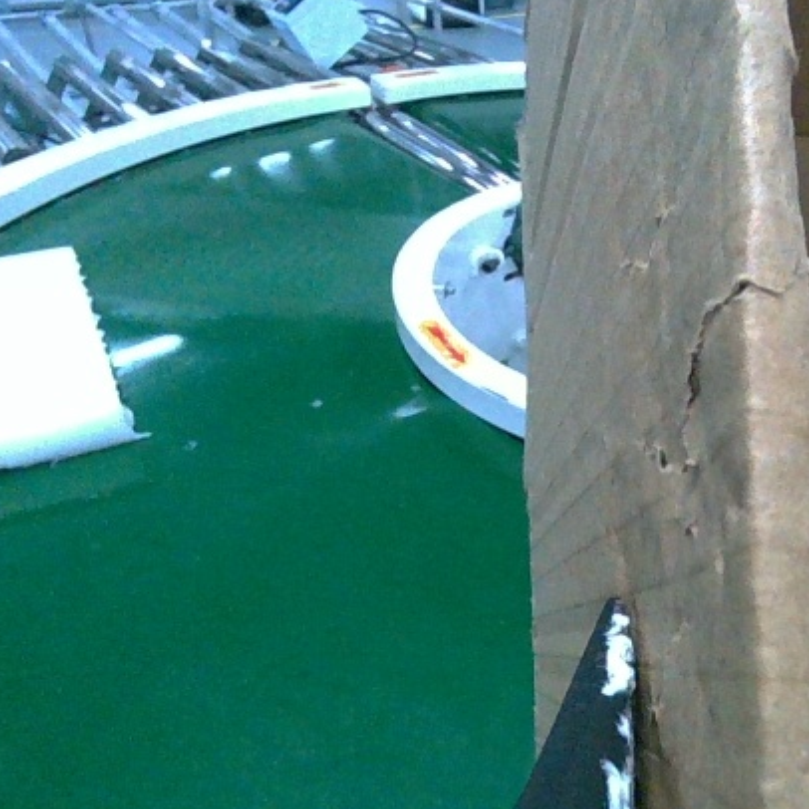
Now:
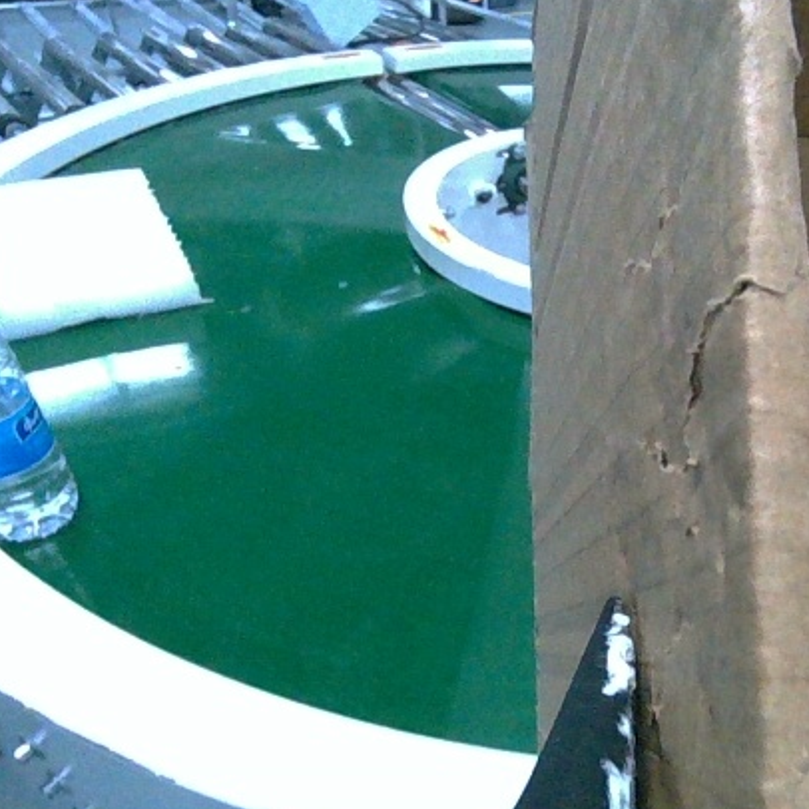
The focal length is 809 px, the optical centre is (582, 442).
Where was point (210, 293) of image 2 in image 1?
[145, 424]
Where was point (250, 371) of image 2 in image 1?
[191, 542]
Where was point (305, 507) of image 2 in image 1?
[253, 781]
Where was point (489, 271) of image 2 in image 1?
[493, 390]
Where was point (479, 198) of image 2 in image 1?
[483, 266]
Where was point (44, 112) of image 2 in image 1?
out of view
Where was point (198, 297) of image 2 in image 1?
[129, 432]
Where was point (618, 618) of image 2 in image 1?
on the gripper
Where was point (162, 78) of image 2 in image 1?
[124, 113]
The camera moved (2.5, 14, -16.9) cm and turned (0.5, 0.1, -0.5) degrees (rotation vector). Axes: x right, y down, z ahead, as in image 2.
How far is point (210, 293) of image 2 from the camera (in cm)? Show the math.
Same point in image 1: (145, 424)
Lens distortion: small
Without the rotation = (145, 424) rotated by (-0.5, -0.1, 0.5) degrees = (143, 427)
Disparity in y = 427 − 293 = 134 px
Pixels from centre = 427 − 442 = -15 px
Depth = (focal length × move down − pixels from centre × move ahead) ÷ disparity = (809 × 14 − (-15) × (-16.9)) ÷ 134 = (11326 − 253.5) ÷ 134 = 11072.5 ÷ 134 = 82.6 cm
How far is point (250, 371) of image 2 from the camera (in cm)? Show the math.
Same point in image 1: (191, 542)
Lens distortion: small
Without the rotation = (191, 542) rotated by (-0.5, -0.1, 0.5) degrees = (188, 546)
Disparity in y = 546 − 371 = 175 px
Pixels from centre = 546 − 442 = 104 px
Depth = (focal length × move down − pixels from centre × move ahead) ÷ disparity = (809 × 14 − 104 × (-16.9)) ÷ 175 = (11326 − (-1757.6)) ÷ 175 = 13083.6 ÷ 175 = 74.8 cm
